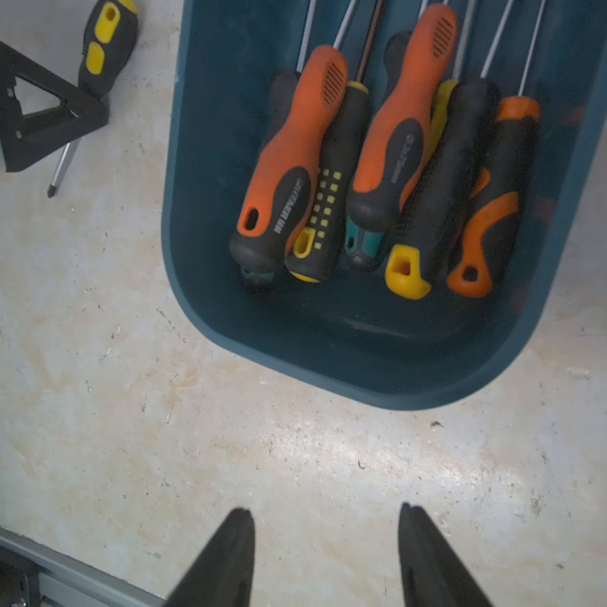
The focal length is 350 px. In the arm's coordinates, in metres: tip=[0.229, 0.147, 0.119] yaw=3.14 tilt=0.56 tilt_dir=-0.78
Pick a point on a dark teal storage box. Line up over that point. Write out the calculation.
Dark teal storage box: at (320, 371)
Where the gripper would land: (409, 393)
Offset right in the image ~ -0.025 m
Offset up in the image ~ 0.024 m
Image right, in the arm's axes = (cos(yaw), sin(yaw)) = (cos(3.14), sin(3.14)) = (-1.000, 0.002)
Image up, in the arm's axes = (-sin(yaw), cos(yaw)) = (-0.002, -1.000)
Move = offset right * image right + offset up * image up = -0.025 * (-1.000, 0.002) + 0.024 * (-0.002, -1.000) = (0.025, -0.024) m
Goal = tip + move = (0.229, 0.147) + (0.025, -0.024) = (0.254, 0.123) m
Distance to move = sqrt(0.025**2 + (-0.024)**2) = 0.035 m
Already lined up (within 0.02 m)? 0.035 >= 0.02, so no
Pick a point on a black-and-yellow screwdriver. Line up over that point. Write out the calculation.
Black-and-yellow screwdriver: at (106, 40)
Where the gripper would land: (409, 393)
Offset right in the image ~ -0.196 m
Offset up in the image ~ 0.205 m
Image right, in the arm's axes = (cos(yaw), sin(yaw)) = (cos(3.14), sin(3.14)) = (-1.000, 0.002)
Image up, in the arm's axes = (-sin(yaw), cos(yaw)) = (-0.002, -1.000)
Move = offset right * image right + offset up * image up = -0.196 * (-1.000, 0.002) + 0.205 * (-0.002, -1.000) = (0.196, -0.205) m
Goal = tip + move = (0.229, 0.147) + (0.196, -0.205) = (0.425, -0.058) m
Distance to move = sqrt(0.196**2 + (-0.205)**2) = 0.284 m
Already lined up (within 0.02 m)? 0.284 >= 0.02, so no
